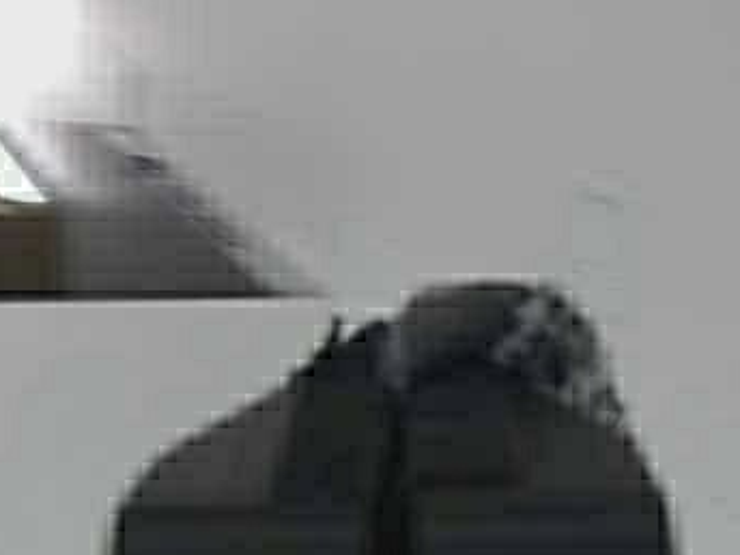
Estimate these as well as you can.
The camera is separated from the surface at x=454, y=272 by 1.2 m.
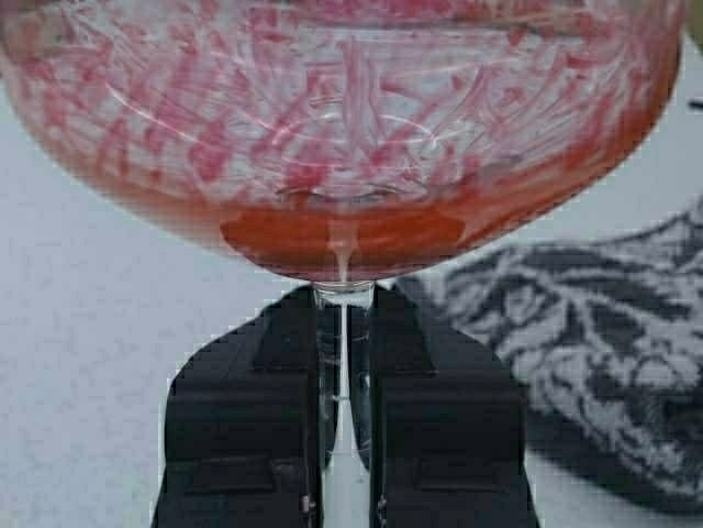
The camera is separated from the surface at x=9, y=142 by 0.4 m.
